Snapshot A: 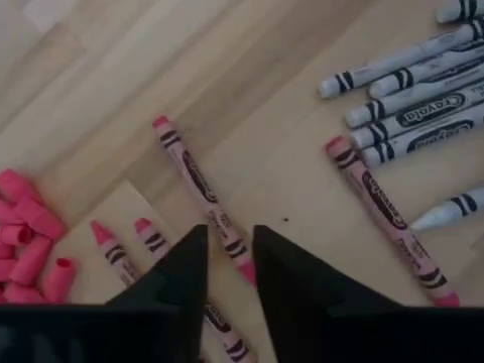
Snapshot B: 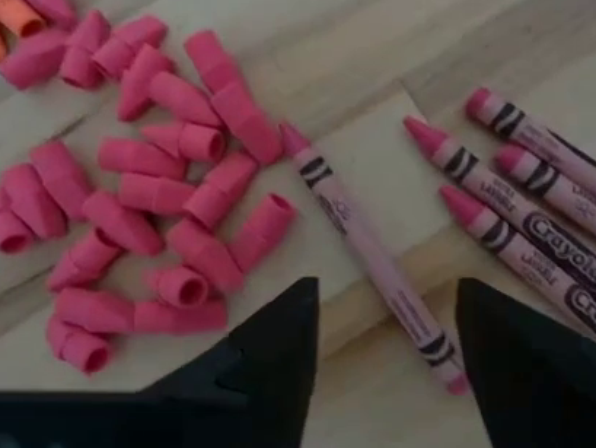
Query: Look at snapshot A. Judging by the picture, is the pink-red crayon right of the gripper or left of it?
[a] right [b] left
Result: a
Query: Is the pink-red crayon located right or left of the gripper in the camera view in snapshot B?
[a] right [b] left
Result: a
